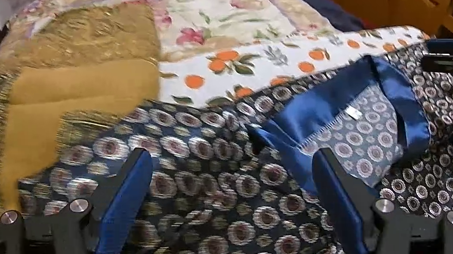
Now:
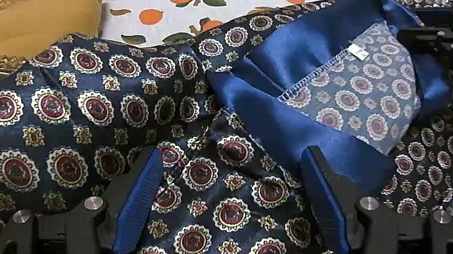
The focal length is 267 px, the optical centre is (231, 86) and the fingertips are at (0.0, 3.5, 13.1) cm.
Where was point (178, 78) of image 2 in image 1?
[226, 128]
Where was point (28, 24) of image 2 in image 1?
[108, 86]
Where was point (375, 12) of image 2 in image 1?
[370, 76]
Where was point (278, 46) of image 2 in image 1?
[294, 110]
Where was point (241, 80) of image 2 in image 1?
[269, 133]
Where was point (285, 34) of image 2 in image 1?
[299, 102]
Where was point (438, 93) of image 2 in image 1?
[418, 141]
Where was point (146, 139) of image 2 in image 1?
[212, 168]
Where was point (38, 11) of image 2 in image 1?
[115, 76]
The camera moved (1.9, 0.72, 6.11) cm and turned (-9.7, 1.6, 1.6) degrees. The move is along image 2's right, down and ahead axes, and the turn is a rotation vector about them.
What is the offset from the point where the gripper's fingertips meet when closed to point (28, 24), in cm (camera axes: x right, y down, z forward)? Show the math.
Same point in image 1: (108, 86)
Lens distortion: too large to triangulate
Depth ≈ 11.2 cm
Right of the camera ≈ -11.2 cm
Down from the camera ≈ -3.4 cm
Offset = (right, down, depth) − fingertips = (-11.2, -3.4, 11.2) − (0.0, 3.5, 13.1) = (-11.2, -6.9, -1.9) cm
If I closed now, would that point be between the fingertips? no
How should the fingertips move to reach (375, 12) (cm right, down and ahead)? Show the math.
Same point in image 1: (370, 76)
Lens distortion: too large to triangulate
Depth ≈ 20.9 cm
Right of the camera ≈ 13.0 cm
Down from the camera ≈ -6.7 cm
Offset = (right, down, depth) − fingertips = (13.0, -6.7, 20.9) − (0.0, 3.5, 13.1) = (13.0, -10.2, 7.8) cm
If I closed now, would that point be between the fingertips? no
